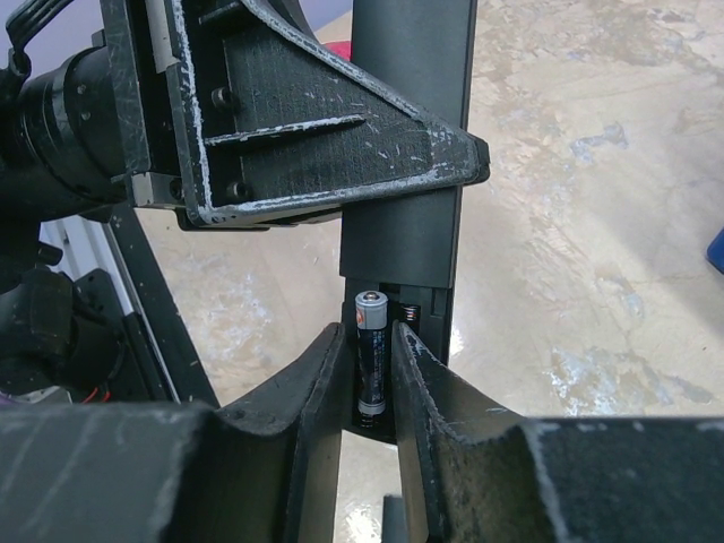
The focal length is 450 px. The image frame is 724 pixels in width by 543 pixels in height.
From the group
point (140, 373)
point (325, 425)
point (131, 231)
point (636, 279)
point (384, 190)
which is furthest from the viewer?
point (131, 231)

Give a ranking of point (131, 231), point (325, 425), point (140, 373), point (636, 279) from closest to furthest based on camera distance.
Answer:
point (325, 425), point (636, 279), point (140, 373), point (131, 231)

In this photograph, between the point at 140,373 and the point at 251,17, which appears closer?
the point at 251,17

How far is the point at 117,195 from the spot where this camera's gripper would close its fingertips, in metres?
0.120

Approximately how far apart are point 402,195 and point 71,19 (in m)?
0.514

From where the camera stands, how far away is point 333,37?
0.564 meters

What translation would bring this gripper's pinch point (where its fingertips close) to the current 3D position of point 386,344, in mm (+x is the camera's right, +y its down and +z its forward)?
(6, 3, -9)

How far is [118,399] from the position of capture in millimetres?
407

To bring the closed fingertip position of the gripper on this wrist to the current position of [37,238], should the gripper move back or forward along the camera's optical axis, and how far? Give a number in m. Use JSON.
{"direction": "forward", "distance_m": 0.061}

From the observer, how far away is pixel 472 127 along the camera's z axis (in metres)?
0.464

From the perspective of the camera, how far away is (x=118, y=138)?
0.156 meters

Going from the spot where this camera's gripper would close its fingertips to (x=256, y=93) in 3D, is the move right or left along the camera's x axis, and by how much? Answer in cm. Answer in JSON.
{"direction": "left", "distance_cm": 3.5}

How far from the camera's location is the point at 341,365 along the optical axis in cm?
11.9

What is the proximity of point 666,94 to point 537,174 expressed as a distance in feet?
0.511

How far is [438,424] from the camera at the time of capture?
0.065m

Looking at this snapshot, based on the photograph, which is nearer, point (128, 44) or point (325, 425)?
point (325, 425)

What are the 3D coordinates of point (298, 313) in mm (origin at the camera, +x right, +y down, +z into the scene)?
(-69, 33, 419)

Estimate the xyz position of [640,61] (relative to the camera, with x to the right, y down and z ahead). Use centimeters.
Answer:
(28.0, -22.5, 45.6)

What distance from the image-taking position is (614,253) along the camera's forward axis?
38.4cm

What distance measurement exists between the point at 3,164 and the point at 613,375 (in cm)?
39.8

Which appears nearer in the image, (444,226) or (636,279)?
(444,226)

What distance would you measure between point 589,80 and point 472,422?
1.708 ft

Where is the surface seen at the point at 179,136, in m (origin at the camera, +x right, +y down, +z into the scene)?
(-0.058, -0.043, 0.134)

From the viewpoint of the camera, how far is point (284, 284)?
0.434 m

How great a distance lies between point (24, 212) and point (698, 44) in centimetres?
59.1

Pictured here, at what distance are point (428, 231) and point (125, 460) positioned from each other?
112 millimetres

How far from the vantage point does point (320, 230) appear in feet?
1.475
